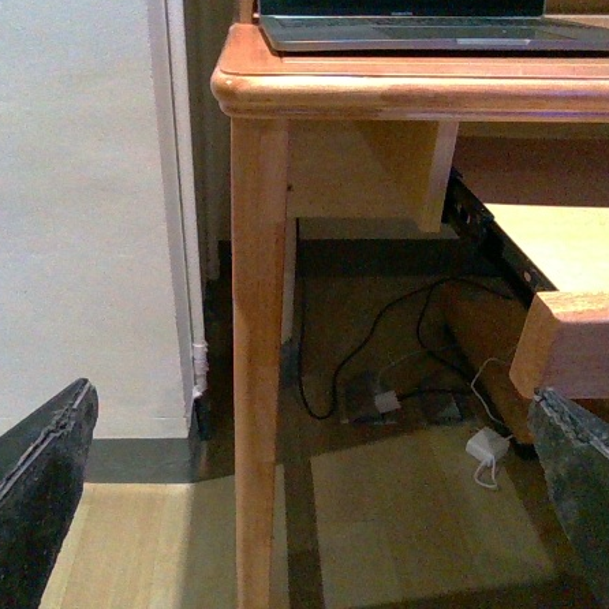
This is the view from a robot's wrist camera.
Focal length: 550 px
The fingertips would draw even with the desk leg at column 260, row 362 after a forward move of 277 mm.
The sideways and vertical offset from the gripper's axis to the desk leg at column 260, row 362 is 12 mm to the left and 205 mm down.
